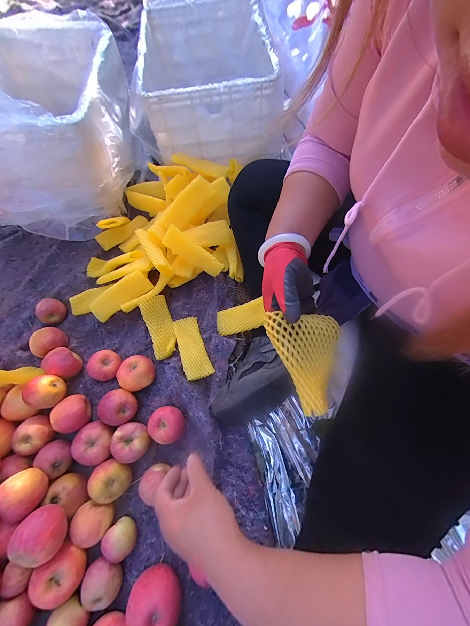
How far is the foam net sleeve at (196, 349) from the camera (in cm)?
56.8
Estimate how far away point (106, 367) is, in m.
0.524
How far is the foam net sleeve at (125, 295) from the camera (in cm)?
58.0
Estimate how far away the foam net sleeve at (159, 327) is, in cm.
58.8
